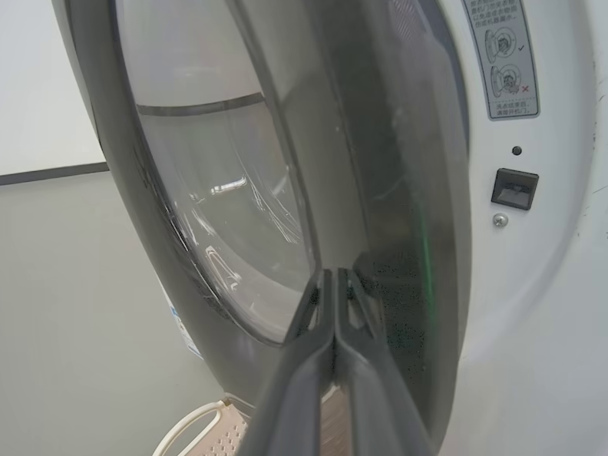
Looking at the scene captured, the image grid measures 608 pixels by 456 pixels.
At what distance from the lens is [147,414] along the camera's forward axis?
63.1cm

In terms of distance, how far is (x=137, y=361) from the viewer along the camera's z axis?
2.436 feet

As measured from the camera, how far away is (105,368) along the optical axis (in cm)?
72.9

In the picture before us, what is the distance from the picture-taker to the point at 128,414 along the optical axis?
24.95 inches
